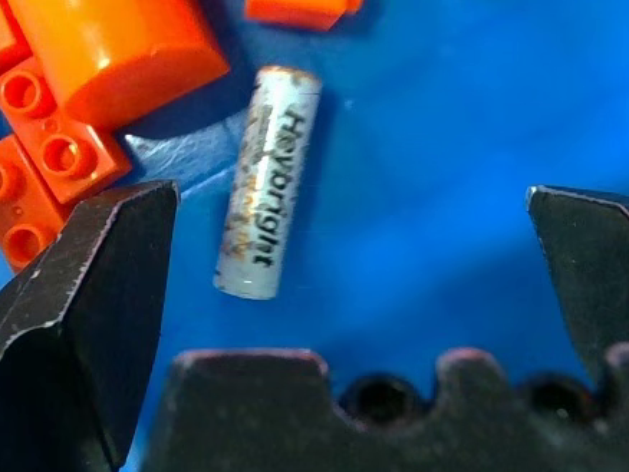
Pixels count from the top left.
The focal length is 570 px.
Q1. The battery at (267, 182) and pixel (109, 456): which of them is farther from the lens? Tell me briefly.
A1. The battery at (267, 182) is further away.

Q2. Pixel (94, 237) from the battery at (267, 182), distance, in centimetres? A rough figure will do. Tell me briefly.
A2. Straight line: 4 centimeters.

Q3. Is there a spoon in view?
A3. No, there is no spoon in view.

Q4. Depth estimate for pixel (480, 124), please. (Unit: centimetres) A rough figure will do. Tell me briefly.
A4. I'd say 12 centimeters.

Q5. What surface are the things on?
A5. They are on a smooth, slightly shiny blue surface.

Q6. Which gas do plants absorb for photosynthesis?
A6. Carbon dioxide

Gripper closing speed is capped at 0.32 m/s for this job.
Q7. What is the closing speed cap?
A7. The closing speed is capped at 0.32 m/s.

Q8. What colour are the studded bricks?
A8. Orange-red

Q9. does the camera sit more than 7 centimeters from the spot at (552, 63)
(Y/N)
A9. Y

